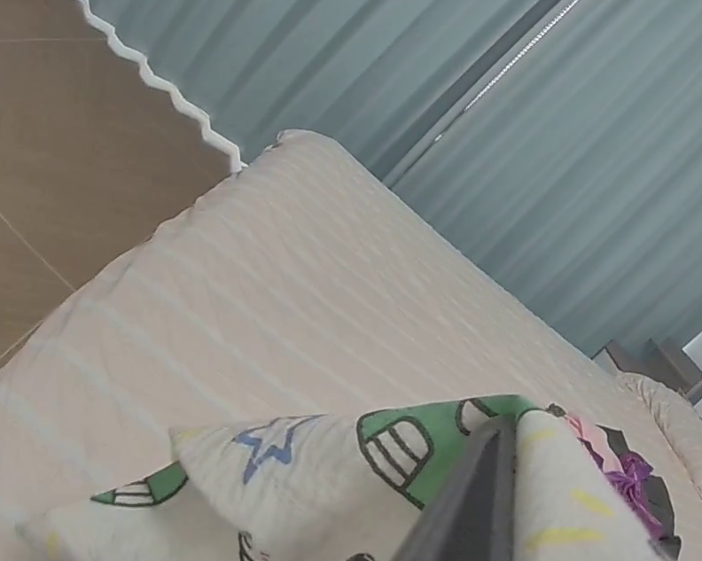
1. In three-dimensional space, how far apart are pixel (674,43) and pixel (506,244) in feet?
3.7 feet
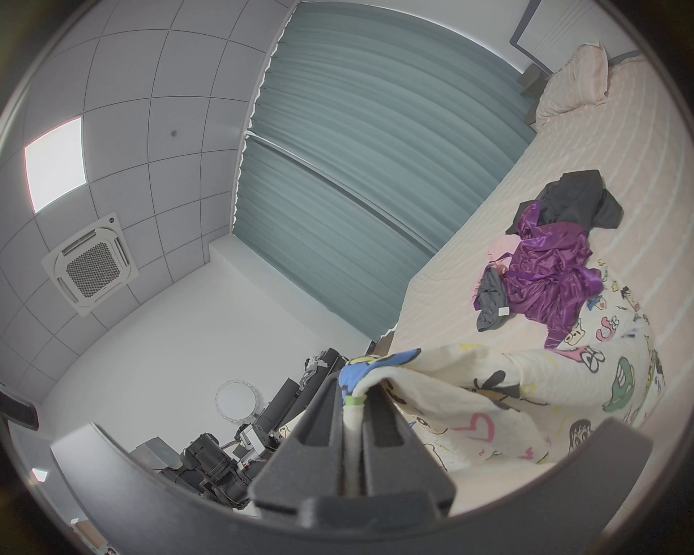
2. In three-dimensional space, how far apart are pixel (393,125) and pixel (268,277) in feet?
7.9 feet
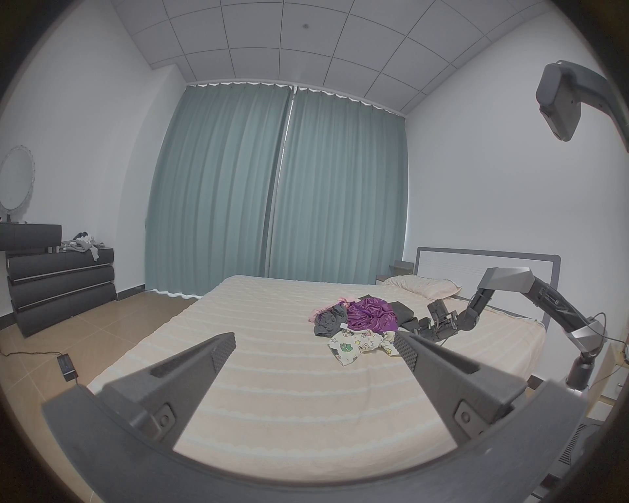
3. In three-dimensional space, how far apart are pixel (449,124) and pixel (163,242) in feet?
11.7 feet
